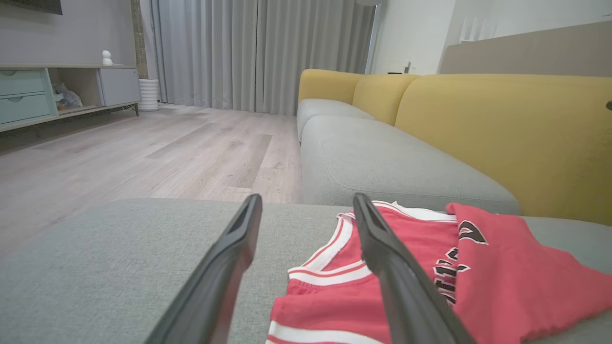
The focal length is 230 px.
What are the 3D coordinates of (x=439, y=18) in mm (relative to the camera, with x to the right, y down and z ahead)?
(955, -1185, 1631)

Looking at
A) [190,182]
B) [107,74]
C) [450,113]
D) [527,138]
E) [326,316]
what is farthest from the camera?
[107,74]

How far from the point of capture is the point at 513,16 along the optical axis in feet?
4.316

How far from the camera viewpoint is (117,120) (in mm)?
2178

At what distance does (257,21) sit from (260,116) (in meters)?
1.226

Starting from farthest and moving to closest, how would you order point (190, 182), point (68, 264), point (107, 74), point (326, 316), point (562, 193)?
point (107, 74) > point (190, 182) > point (562, 193) > point (68, 264) > point (326, 316)

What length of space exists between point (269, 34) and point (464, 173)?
319.8 centimetres

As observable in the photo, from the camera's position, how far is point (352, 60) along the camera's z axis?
3.238 m

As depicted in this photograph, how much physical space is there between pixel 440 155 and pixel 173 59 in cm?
355.8

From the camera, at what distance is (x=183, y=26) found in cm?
294.7

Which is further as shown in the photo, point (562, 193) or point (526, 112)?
point (526, 112)

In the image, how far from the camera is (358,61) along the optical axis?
3.247 m

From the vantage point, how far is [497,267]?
252 millimetres

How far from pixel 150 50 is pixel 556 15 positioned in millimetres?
3910

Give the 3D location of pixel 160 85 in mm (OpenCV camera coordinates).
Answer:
(-2037, -1360, 3212)

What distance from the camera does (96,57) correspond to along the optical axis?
84.55 inches

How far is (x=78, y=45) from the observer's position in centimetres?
194.6

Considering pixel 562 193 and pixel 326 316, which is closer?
pixel 326 316

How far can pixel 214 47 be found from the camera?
3.072 meters

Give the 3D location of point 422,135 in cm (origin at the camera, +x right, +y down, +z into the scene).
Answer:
(61.1, -24.8, 121.9)

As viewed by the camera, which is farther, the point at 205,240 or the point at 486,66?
the point at 486,66

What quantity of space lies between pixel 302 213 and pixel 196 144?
5.565 feet

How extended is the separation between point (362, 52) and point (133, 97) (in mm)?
2830
